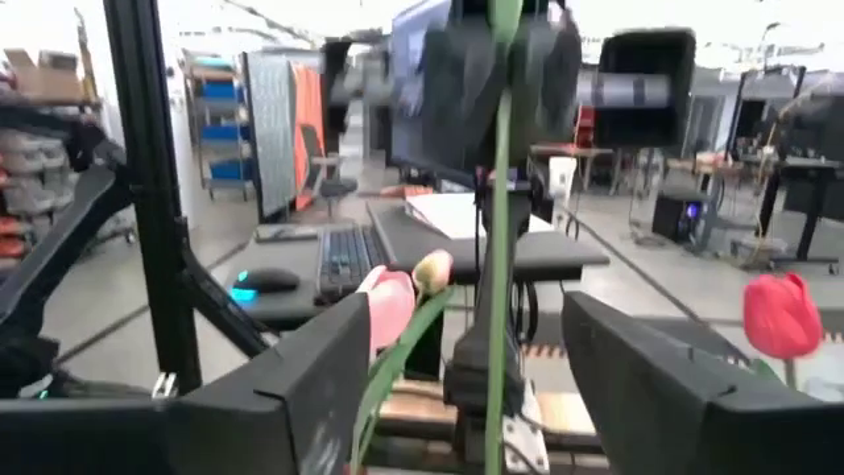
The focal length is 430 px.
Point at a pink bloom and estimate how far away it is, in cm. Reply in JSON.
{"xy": [783, 329], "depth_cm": 23.0}
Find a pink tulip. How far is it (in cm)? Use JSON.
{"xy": [431, 271], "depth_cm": 38.5}
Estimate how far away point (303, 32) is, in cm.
446.2
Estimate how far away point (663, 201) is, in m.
4.232
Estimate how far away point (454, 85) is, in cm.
21.7
